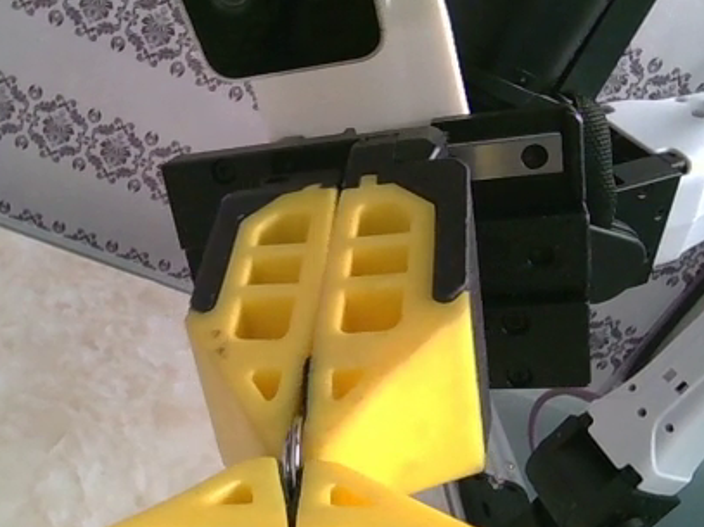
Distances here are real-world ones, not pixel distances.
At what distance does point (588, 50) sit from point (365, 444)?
6.97 inches

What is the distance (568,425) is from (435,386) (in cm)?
42.4

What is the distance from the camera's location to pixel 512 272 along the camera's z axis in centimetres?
16.8

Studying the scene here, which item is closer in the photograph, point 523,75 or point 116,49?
point 523,75

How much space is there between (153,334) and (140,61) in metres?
0.26

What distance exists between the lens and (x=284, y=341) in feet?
0.37

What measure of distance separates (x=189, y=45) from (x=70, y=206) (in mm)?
216

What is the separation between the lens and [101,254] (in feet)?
2.32

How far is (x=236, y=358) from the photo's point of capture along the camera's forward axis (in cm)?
11.2

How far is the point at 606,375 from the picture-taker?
0.88 m

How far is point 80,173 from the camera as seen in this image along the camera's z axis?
673 mm

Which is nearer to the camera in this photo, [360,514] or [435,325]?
[360,514]

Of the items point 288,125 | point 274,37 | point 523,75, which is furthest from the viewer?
point 523,75

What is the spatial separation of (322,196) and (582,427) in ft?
1.34

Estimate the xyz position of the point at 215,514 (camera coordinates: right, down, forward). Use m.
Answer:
(-0.015, 0.028, 0.075)

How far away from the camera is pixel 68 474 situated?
1.400 feet

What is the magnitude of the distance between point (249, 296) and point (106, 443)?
0.39 m

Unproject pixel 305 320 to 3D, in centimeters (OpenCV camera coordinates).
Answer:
(-0.8, 1.0, 11.6)

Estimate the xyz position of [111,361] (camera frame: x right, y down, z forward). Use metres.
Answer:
(-0.192, 0.079, 0.528)

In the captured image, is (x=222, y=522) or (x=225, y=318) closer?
(x=222, y=522)

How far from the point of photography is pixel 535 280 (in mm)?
168

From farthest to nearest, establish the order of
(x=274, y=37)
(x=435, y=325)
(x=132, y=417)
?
(x=132, y=417)
(x=274, y=37)
(x=435, y=325)

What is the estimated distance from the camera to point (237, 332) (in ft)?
0.39
